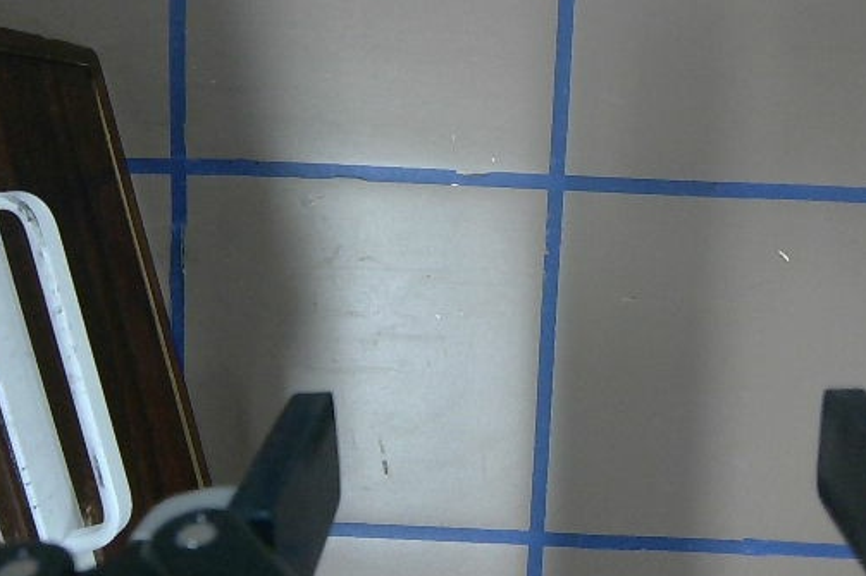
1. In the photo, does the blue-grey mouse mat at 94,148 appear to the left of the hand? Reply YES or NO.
I'd need a view that shows the blue-grey mouse mat, and this one doesn't.
2. How far does the handle at 83,365 sit to either side of the jaws? Tell me briefly.
20.5 cm left.
